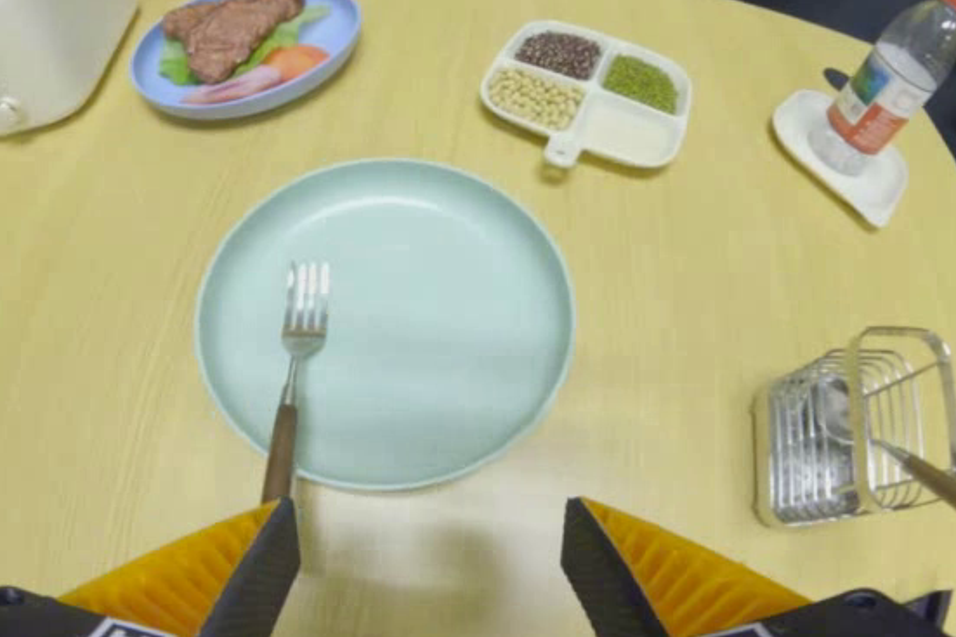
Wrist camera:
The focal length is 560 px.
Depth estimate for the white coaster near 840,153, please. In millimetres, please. Close to 385 mm.
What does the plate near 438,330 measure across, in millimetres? That'd be about 209 mm.
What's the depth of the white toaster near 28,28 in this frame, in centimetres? Depth: 27.8 cm.
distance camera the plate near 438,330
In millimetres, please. 312 mm from the camera.
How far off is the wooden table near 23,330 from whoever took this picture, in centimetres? Roughly 29.3 cm from the viewpoint.
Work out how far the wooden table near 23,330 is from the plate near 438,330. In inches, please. My estimate is 11.1 in.
